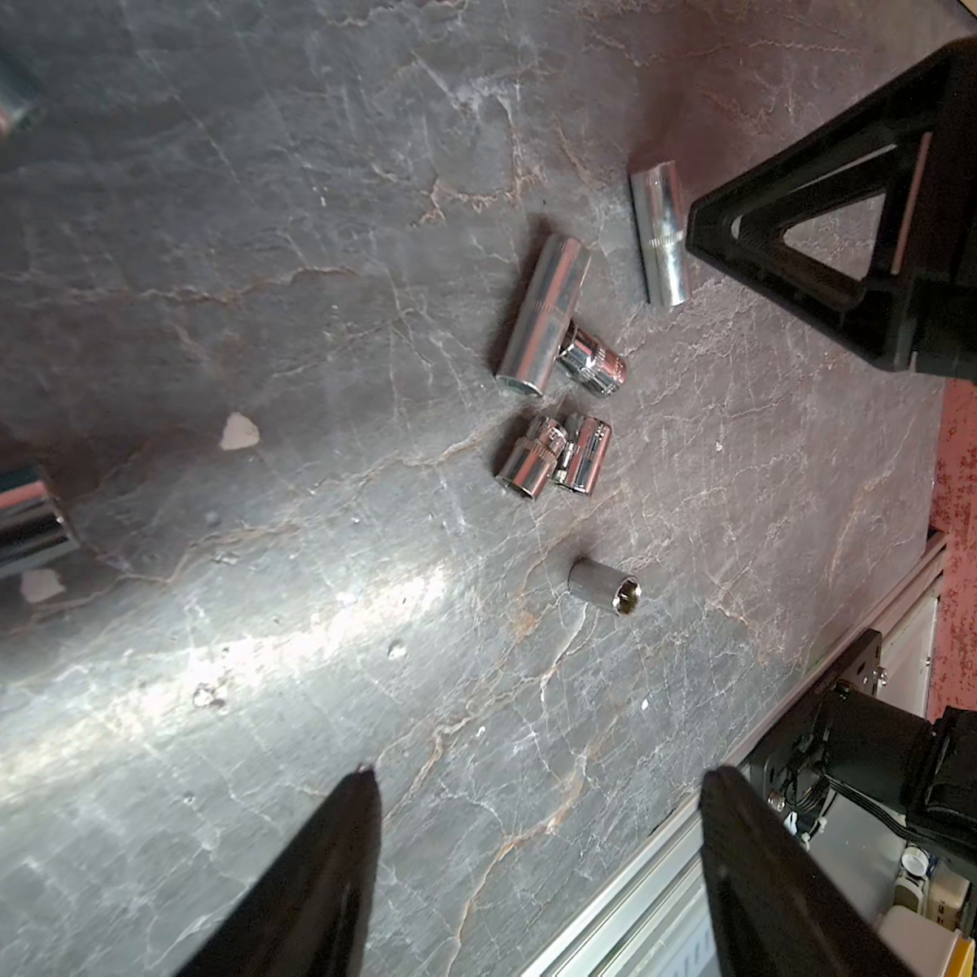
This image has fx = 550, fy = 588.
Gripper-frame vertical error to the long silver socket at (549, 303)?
57 millimetres up.

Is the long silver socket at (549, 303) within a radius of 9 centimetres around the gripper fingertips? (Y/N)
N.

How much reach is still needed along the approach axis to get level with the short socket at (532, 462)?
Approximately 103 millimetres.

